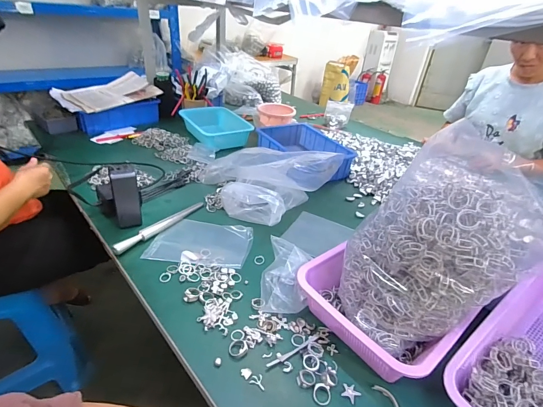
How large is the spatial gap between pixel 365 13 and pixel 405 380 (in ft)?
1.974

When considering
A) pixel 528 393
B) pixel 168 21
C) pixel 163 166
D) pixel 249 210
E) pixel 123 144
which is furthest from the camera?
pixel 168 21

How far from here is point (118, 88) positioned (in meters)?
1.170

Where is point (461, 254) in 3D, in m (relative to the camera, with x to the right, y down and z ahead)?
(0.221, 0.059, 0.367)

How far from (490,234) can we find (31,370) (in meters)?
1.214

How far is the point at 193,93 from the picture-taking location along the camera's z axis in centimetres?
122.5

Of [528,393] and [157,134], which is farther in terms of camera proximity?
[157,134]

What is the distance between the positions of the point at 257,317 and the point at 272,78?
1341mm

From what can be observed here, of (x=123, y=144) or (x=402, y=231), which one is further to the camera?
(x=123, y=144)

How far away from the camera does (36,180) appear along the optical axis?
2.486ft

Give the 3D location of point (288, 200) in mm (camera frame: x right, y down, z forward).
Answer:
(39, -7, 723)

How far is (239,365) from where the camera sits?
0.450m

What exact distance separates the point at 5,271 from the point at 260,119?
0.924m

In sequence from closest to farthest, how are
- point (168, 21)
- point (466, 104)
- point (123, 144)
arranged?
point (123, 144)
point (466, 104)
point (168, 21)

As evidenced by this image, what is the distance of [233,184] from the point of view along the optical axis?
72.3cm

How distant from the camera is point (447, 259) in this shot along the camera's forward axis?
37.0 cm

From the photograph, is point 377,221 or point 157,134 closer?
point 377,221

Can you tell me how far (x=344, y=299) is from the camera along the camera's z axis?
0.492m

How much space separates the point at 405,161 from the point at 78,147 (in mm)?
1046

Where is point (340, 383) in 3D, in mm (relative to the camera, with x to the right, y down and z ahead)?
(97, 253, 442)

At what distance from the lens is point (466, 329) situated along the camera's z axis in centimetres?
43.7

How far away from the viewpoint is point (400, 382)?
45.1 centimetres

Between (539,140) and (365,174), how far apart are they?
0.654m
